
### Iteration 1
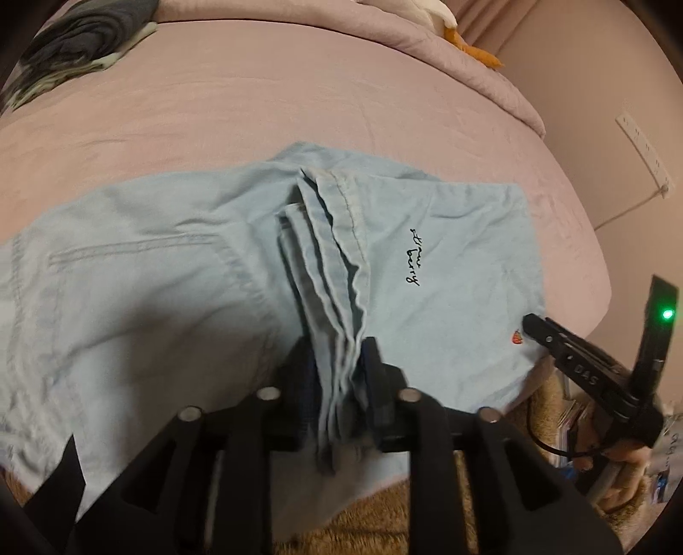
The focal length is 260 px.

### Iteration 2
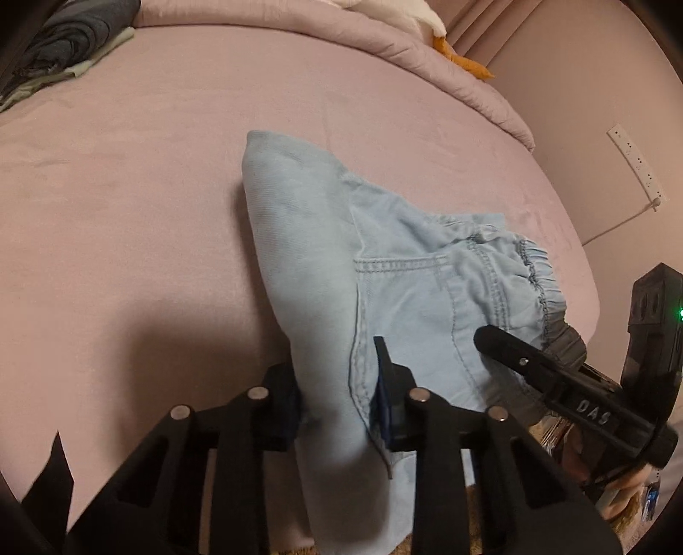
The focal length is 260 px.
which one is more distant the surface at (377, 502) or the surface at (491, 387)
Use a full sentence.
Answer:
Comparing the surface at (377, 502) with the surface at (491, 387), the object at greater depth is the surface at (491, 387).
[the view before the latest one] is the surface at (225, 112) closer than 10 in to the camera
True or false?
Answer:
True
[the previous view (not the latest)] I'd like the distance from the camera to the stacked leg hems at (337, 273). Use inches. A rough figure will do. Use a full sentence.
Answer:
The stacked leg hems at (337, 273) are at a depth of 5 in.
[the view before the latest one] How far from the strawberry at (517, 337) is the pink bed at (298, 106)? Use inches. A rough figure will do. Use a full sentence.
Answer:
The pink bed at (298, 106) and the strawberry at (517, 337) sit about 11 in from each other.
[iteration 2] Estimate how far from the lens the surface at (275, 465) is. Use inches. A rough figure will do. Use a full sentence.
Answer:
Seen from the camera, the surface at (275, 465) lies at a depth of 4 in.
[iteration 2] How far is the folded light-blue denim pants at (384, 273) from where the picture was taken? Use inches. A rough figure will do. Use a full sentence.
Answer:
The camera is separated from the folded light-blue denim pants at (384, 273) by 6 in.
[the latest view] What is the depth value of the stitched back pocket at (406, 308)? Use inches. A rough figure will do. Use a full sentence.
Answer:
The stitched back pocket at (406, 308) sits 6 in from the camera.
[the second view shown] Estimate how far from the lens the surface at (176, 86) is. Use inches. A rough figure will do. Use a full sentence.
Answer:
Along the camera's viewing axis, the surface at (176, 86) is 7 in out.
